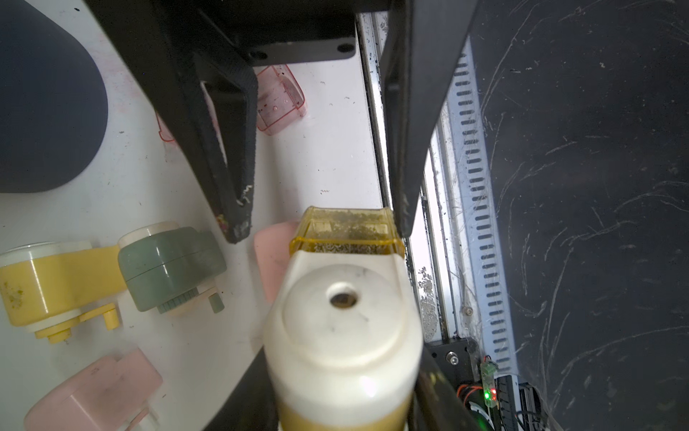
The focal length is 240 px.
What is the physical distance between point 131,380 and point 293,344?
12.71 inches

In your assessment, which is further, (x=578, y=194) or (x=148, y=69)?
(x=578, y=194)

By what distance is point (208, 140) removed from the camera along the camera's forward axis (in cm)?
8.1

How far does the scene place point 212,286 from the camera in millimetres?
288

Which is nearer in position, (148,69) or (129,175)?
(148,69)

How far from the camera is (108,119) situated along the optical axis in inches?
11.17

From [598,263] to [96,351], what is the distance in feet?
2.032

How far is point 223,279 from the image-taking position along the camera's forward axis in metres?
0.289

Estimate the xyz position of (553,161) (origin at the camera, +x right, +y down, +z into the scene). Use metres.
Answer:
(0.256, -0.061, 0.293)

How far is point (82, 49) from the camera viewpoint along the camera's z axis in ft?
0.887

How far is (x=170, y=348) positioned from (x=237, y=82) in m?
0.323

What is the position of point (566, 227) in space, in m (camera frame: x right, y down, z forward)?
(0.273, 0.014, 0.294)

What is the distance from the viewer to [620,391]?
0.298m

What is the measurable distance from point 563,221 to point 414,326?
337mm

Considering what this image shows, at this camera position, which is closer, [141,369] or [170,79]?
[170,79]

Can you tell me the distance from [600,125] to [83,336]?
67.1cm

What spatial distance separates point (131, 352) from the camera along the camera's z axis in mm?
273

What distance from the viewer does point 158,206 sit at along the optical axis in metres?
0.286

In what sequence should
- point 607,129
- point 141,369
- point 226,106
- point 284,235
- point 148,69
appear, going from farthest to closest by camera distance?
point 607,129, point 141,369, point 284,235, point 226,106, point 148,69

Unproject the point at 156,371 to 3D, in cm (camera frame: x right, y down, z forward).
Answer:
(-22.5, 17.5, 28.7)

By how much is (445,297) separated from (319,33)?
0.952 ft

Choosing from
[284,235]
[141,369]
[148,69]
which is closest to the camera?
[148,69]

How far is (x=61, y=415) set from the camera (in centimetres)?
21.2
